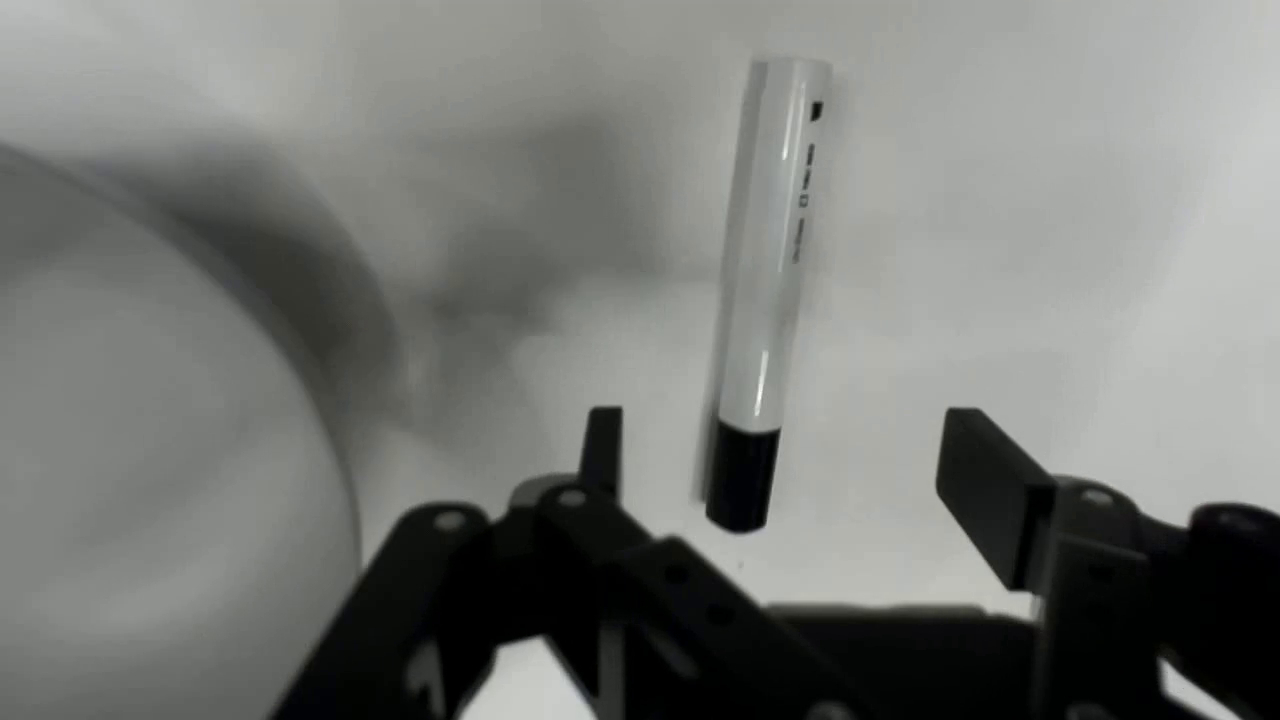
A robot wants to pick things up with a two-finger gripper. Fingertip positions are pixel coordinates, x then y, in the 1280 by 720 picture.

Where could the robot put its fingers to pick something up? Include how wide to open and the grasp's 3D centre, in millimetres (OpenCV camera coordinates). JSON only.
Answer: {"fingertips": [[670, 456], [808, 450]], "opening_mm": 47, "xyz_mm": [31, 29, 239]}

